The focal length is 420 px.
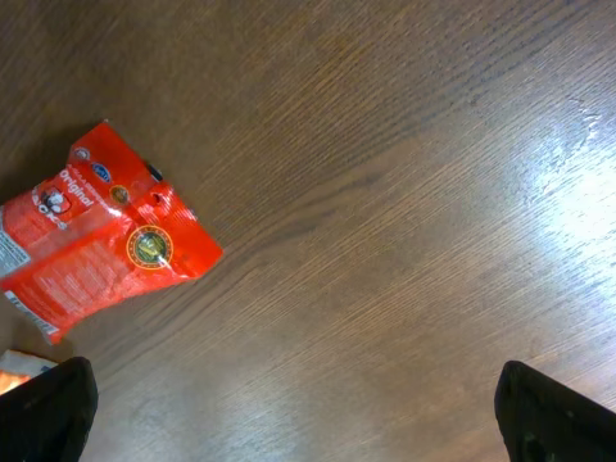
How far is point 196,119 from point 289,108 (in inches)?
2.28

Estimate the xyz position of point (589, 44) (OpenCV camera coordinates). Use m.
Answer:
(0.150, -0.100, 0.225)

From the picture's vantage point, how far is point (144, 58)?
0.794 ft

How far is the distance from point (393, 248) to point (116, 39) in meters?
0.21

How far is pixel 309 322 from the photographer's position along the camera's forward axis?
1.010 feet

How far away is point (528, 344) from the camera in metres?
0.30

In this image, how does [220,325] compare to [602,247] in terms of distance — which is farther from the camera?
[220,325]

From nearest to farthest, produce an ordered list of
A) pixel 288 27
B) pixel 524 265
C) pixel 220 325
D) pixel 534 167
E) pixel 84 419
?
pixel 84 419 → pixel 288 27 → pixel 534 167 → pixel 524 265 → pixel 220 325

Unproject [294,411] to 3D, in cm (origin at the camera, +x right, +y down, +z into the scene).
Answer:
(-1.1, 14.9, 34.4)

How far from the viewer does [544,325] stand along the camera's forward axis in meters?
0.29

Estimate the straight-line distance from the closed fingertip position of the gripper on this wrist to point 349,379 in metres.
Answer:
0.25

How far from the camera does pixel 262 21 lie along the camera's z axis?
230mm

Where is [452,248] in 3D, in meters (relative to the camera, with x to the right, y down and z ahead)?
(0.095, 0.011, 0.277)

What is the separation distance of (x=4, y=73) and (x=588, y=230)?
0.38 m

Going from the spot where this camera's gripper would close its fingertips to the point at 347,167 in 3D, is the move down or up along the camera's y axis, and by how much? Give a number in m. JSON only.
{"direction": "up", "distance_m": 0.074}

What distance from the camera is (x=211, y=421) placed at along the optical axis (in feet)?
1.17

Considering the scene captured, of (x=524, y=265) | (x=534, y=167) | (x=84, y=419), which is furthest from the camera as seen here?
(x=524, y=265)

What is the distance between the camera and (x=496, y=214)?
0.27 meters

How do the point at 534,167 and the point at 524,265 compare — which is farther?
the point at 524,265

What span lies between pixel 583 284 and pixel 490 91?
0.15 meters

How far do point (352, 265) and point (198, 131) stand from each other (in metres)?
0.13

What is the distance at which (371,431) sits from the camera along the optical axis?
1.141 ft

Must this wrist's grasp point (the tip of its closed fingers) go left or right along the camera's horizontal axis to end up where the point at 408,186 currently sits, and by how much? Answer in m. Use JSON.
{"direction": "right", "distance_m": 0.066}

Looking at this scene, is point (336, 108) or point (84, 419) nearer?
point (84, 419)

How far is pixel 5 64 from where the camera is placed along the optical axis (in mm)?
249

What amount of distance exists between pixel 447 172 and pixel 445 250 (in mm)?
53

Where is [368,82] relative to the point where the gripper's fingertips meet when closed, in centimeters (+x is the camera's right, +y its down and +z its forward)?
(3.8, -12.0, 14.5)
